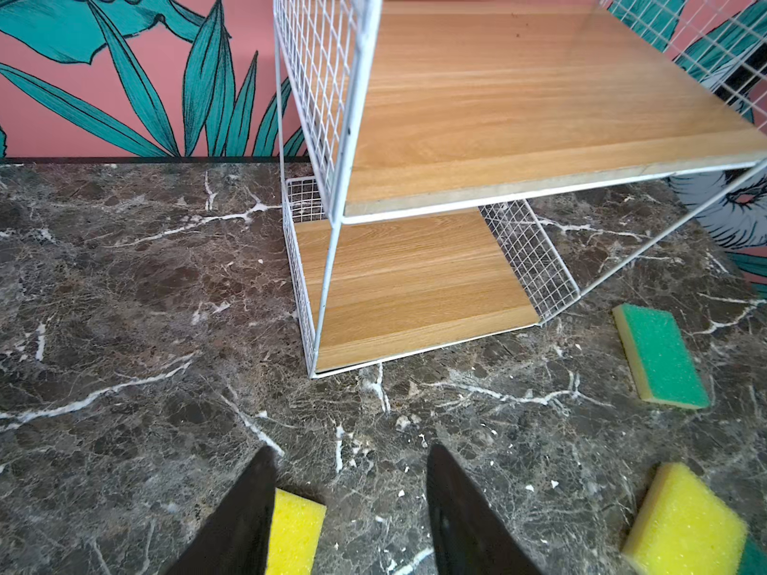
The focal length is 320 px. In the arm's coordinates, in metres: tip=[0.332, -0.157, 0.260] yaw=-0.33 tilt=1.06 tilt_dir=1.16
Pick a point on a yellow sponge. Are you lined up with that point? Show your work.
Yellow sponge: pixel (688, 534)
Spot straight below the gripper: (306, 494)
Gap right in the picture ≈ 0.358 m
Gap up in the picture ≈ -0.032 m
Picture right, in the arm's axes = (cos(yaw), sin(yaw)) = (cos(-0.33), sin(-0.33)) = (0.946, -0.324)
Picture up, in the arm's axes = (-sin(yaw), cos(yaw)) = (0.324, 0.946)
Move = gap right × picture right + gap up × picture up = 0.358 × (0.946, -0.324) + (-0.032) × (0.324, 0.946) = (0.328, -0.146) m
Goal = tip + move = (0.332, -0.157) + (0.328, -0.146) = (0.660, -0.303) m
Length of the move = √(0.328² + (-0.146)²) = 0.359 m
Lined up (within 0.02 m)? 0.359 ≥ 0.02, so no
